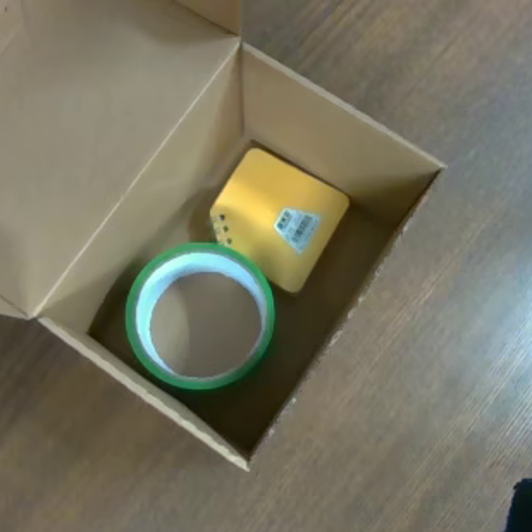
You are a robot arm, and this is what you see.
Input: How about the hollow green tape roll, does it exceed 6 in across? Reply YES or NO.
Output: NO
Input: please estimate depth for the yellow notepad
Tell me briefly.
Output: In camera coordinates, the yellow notepad has a depth of 14.9 in.
